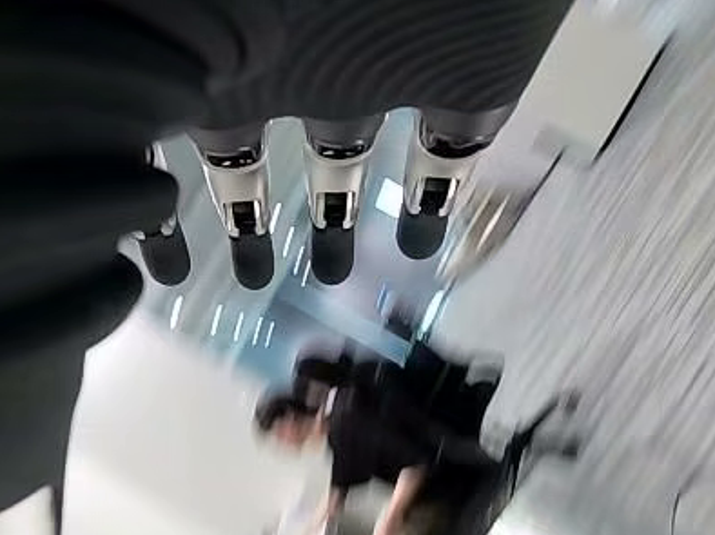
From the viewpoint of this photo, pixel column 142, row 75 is 5.3 cm away.
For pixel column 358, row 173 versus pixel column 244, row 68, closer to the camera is pixel column 244, row 68.
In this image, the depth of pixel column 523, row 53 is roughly 7.5 cm.
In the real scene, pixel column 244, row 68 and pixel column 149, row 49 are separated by 1.5 cm, point to point.
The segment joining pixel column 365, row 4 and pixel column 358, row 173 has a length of 8.6 cm.
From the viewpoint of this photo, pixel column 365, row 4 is 6.5 cm away.
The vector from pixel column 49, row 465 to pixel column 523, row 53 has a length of 8.2 cm.
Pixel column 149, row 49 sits 5.3 cm from the camera.
